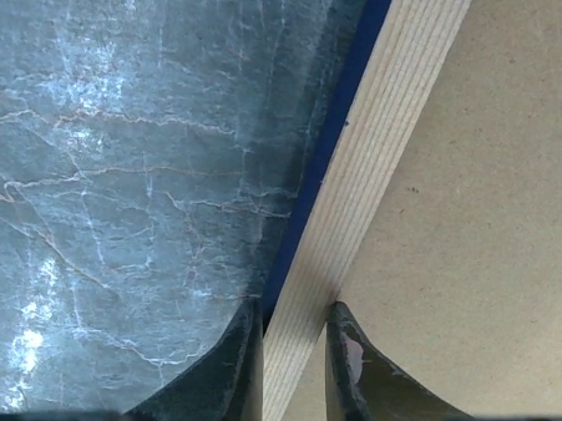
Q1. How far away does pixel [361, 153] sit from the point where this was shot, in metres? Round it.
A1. 0.12 m

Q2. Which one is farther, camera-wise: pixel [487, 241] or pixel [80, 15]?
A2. Pixel [487, 241]

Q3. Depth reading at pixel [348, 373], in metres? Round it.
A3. 0.09 m

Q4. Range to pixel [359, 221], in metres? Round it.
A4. 0.13 m

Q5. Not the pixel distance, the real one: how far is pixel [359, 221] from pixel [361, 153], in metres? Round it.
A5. 0.02 m

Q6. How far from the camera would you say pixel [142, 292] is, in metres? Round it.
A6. 0.16 m

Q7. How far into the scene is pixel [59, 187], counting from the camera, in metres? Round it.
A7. 0.14 m

